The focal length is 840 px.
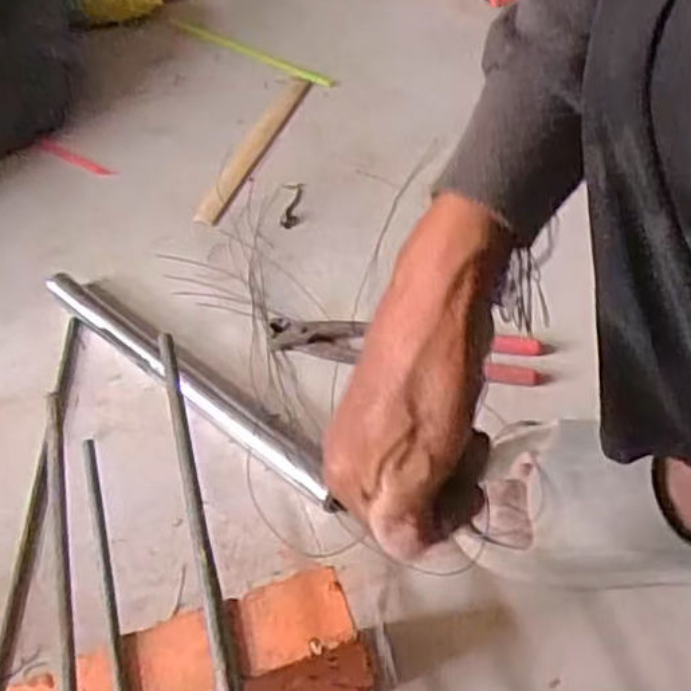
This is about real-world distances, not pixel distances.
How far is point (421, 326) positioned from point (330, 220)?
49.4 cm

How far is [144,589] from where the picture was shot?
57.7cm

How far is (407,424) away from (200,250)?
0.482m

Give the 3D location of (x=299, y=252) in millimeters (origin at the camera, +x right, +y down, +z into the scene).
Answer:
(-41, -83, 770)

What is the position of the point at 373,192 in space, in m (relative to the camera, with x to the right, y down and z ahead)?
(0.027, -0.143, 0.799)

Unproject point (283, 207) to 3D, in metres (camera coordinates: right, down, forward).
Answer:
(-0.058, -0.130, 0.807)

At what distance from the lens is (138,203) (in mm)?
845

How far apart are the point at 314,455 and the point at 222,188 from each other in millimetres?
330

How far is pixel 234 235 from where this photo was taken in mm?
776

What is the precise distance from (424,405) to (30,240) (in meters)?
0.621

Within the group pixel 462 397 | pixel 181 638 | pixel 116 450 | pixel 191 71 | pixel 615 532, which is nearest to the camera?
pixel 462 397

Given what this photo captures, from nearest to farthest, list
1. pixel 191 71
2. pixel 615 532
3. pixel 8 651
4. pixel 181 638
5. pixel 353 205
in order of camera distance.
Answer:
pixel 181 638
pixel 615 532
pixel 8 651
pixel 353 205
pixel 191 71

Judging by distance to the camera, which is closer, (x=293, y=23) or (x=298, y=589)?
(x=298, y=589)

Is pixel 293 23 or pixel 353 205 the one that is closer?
pixel 353 205

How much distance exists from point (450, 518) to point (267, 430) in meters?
0.276

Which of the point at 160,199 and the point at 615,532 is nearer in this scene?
the point at 615,532

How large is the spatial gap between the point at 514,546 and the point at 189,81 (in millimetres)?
663

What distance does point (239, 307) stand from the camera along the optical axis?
72.7 centimetres

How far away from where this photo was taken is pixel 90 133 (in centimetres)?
93.7

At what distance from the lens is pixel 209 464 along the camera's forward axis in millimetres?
644

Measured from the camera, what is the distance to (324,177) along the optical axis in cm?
83.1

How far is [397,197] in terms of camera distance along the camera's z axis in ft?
2.559

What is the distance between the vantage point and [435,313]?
1.049 ft
